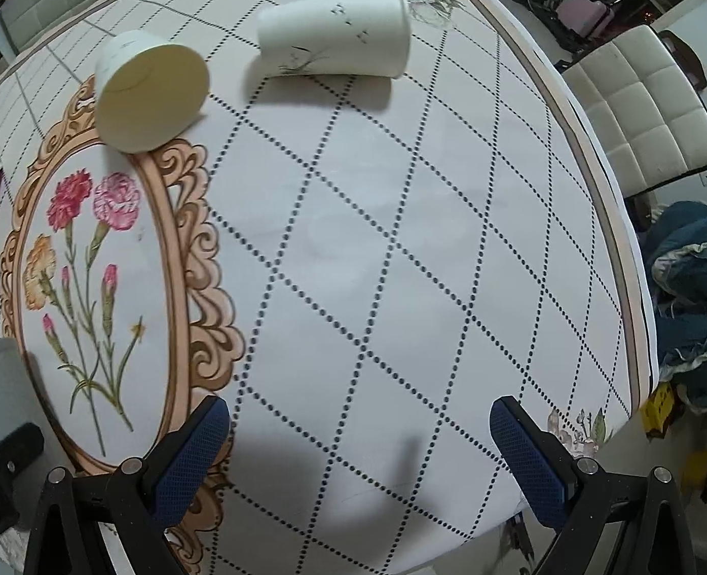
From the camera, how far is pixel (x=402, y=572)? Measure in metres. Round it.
0.15 metres

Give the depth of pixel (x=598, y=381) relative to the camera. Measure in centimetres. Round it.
20 centimetres

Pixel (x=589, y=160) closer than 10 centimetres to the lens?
no

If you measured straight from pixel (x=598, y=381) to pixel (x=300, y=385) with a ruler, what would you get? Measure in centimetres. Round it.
24 centimetres

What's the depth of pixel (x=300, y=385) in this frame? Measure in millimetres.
160 millimetres

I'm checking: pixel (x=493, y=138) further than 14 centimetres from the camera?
yes

